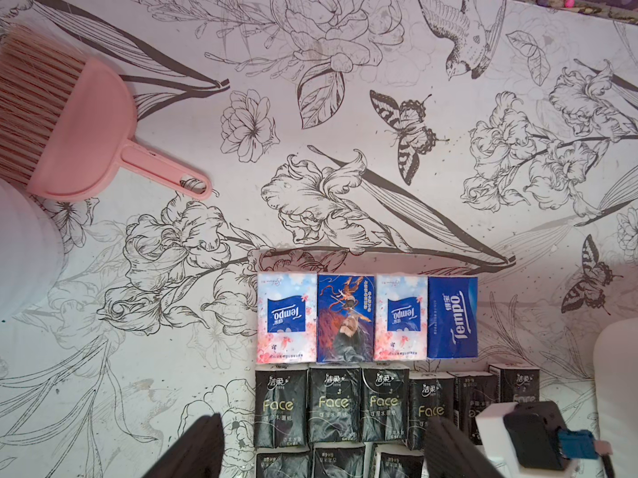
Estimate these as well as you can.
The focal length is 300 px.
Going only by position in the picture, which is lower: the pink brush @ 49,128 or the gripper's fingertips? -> The gripper's fingertips
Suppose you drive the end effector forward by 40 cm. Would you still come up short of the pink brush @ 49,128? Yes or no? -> No
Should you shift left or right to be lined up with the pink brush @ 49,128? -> left
